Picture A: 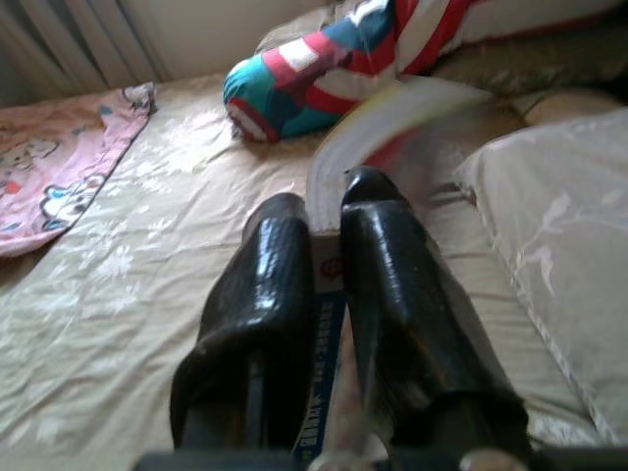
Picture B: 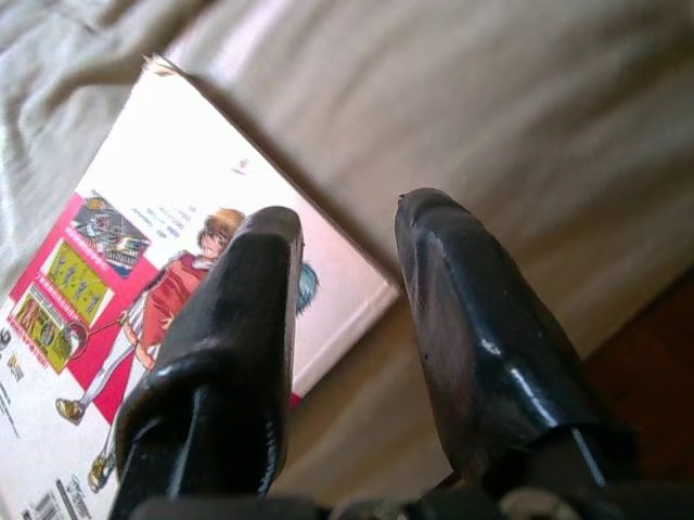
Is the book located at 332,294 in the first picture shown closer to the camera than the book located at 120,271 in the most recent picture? yes
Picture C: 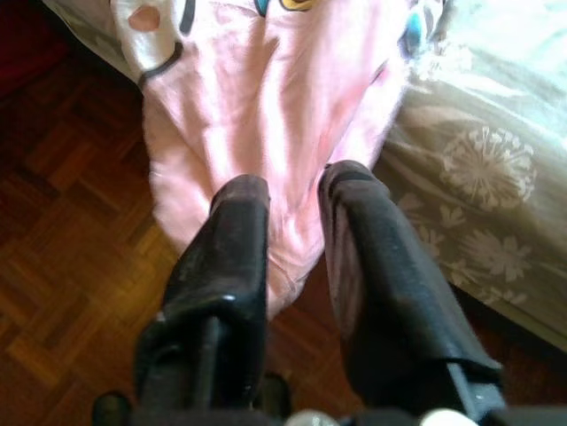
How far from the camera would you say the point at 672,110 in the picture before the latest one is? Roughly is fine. 132 millimeters
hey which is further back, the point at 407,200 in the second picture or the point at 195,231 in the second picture the point at 195,231 in the second picture
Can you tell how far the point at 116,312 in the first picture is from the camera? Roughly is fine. 629 millimeters
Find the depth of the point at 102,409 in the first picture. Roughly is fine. 501 millimeters
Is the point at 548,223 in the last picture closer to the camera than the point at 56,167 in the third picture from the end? yes
